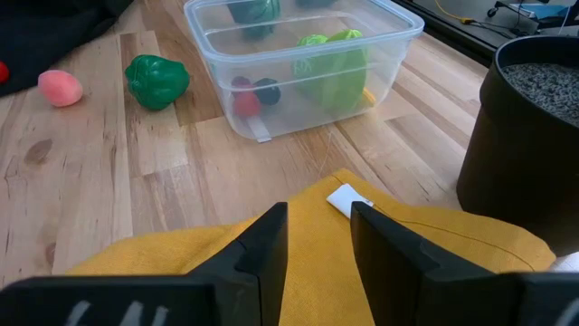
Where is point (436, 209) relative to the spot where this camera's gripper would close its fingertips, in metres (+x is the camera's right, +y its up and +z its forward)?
(0.074, -0.008, 0.066)

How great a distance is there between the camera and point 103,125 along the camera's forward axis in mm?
262

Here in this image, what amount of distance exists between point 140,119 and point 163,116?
2.0cm

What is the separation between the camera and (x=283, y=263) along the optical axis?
8.9 centimetres

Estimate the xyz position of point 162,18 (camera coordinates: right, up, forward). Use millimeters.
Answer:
(-194, 216, 437)

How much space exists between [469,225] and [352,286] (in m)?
0.072

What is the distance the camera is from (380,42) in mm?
217

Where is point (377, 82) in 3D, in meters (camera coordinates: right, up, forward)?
(0.073, 0.071, 0.256)

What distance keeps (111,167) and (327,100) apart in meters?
0.178

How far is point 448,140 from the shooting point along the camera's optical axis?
10.50 inches

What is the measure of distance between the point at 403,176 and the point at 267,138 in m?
0.115

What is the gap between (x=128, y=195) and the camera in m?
0.210

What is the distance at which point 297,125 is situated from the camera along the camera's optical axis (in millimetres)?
257

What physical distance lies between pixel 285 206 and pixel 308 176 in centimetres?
12.8

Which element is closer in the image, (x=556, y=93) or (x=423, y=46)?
(x=556, y=93)

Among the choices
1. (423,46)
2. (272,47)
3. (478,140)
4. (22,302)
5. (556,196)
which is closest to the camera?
(22,302)

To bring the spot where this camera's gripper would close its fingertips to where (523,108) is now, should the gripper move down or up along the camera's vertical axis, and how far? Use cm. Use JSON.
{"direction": "up", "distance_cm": 4.5}

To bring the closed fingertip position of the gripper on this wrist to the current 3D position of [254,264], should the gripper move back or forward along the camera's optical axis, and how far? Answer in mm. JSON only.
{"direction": "back", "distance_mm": 46}

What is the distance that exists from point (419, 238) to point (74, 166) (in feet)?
0.824

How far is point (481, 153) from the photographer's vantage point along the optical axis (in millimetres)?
180

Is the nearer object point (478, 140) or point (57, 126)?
point (478, 140)

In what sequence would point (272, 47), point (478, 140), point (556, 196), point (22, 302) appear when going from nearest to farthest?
point (22, 302) < point (556, 196) < point (478, 140) < point (272, 47)

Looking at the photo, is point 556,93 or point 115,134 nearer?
point 556,93

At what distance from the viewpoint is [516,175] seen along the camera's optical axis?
0.156m

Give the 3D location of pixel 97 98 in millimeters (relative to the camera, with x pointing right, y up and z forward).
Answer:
(-193, 66, 290)

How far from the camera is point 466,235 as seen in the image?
0.157 metres

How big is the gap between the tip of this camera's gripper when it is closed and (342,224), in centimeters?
8.2
